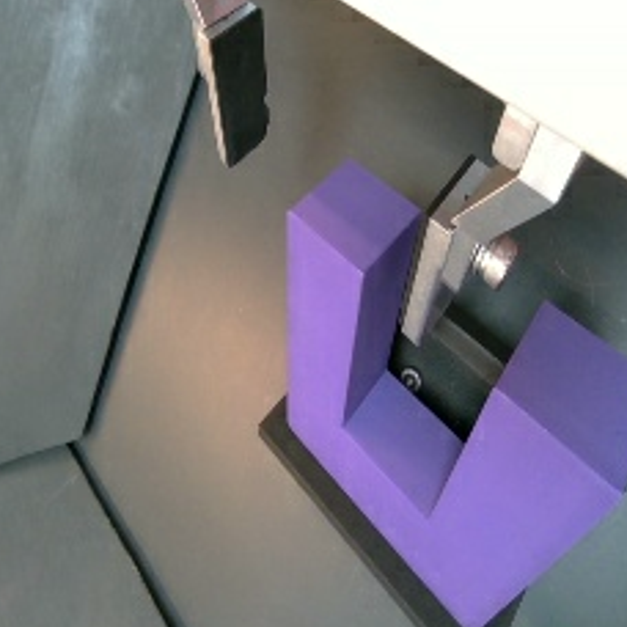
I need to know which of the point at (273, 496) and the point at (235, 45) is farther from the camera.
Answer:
point at (273, 496)
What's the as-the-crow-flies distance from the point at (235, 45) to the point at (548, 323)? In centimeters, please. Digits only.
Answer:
10.9
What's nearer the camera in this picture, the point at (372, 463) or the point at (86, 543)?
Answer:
point at (372, 463)
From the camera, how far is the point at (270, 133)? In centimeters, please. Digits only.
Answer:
25.0
